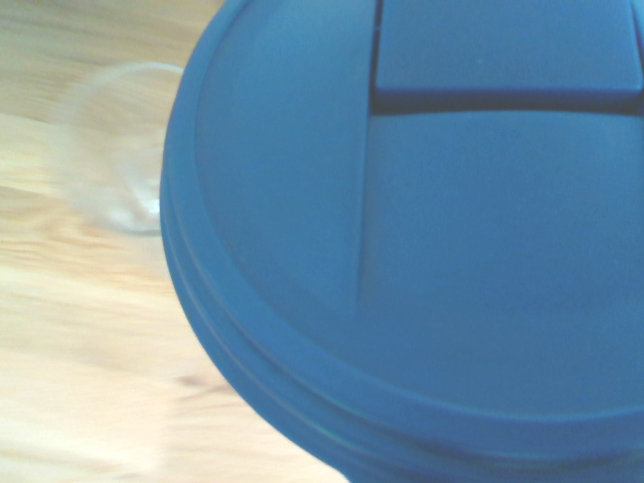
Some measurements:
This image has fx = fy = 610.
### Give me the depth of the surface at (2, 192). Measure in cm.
Approx. 40.7 cm.

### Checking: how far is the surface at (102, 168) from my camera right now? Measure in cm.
Approx. 41.8 cm.

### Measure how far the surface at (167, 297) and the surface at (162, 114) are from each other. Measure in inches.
Approx. 5.2 in.

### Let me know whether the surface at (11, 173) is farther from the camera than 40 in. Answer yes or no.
No.

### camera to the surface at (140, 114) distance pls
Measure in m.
Approx. 0.432 m.

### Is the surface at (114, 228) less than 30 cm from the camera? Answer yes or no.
No.

